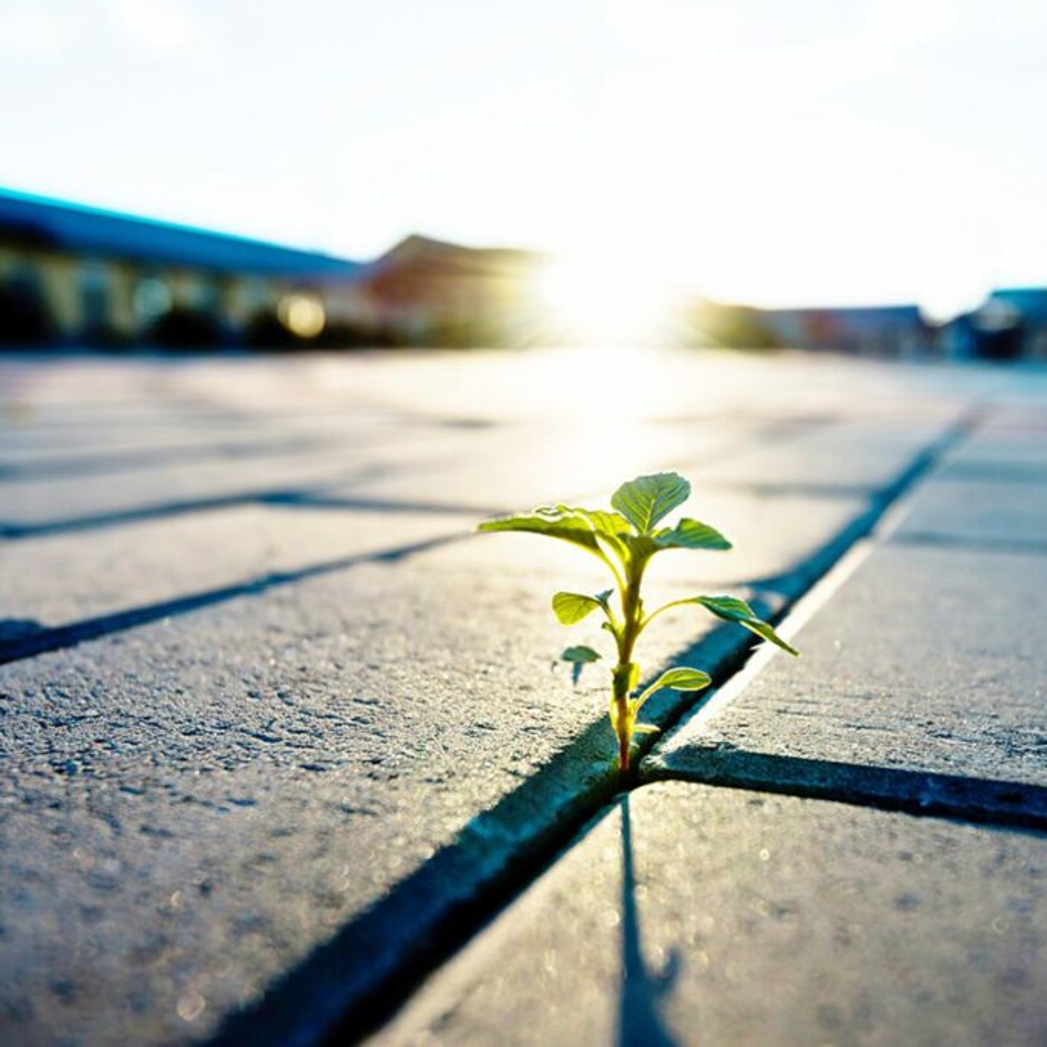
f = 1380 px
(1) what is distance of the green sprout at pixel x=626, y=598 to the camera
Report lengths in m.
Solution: 0.204m
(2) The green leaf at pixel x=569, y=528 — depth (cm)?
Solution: 19.4cm
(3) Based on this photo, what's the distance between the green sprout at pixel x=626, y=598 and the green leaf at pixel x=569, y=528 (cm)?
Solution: 1.7cm
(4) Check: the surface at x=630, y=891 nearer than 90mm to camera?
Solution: no
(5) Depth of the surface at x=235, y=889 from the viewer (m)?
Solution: 0.176m
